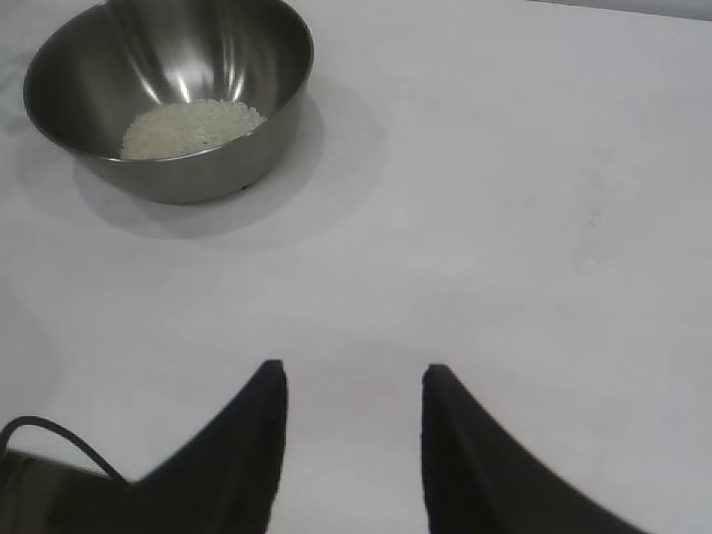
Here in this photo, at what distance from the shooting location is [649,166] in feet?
1.421

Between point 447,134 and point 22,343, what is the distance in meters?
0.338

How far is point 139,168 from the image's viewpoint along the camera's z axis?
0.339 metres

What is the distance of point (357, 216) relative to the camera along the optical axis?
1.367ft

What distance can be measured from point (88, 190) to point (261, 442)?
1.327ft

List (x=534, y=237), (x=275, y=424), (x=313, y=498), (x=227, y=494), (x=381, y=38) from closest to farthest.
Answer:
(x=227, y=494) < (x=275, y=424) < (x=313, y=498) < (x=534, y=237) < (x=381, y=38)

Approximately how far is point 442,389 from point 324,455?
0.228m

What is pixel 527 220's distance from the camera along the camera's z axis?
16.03 inches

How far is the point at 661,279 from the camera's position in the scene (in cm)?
37.5

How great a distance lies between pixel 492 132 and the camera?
0.460 m

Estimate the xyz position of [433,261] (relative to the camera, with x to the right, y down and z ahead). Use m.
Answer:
(0.050, 0.005, 0.390)

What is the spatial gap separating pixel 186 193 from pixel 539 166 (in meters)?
0.260

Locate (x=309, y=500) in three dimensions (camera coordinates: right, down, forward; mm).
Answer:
(-26, 130, 303)

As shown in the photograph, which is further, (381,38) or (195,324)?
(381,38)

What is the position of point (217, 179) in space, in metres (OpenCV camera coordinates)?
(-0.093, -0.049, 0.372)

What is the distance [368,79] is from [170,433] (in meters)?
0.333

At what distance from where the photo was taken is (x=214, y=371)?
1.149ft

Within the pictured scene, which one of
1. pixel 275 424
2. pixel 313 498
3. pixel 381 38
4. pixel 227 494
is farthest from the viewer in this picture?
pixel 381 38

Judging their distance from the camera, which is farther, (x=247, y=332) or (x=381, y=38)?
(x=381, y=38)

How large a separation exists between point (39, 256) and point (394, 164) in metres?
0.266

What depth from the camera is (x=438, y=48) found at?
52.6cm

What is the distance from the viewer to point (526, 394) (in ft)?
1.093

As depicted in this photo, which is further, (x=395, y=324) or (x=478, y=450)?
(x=395, y=324)
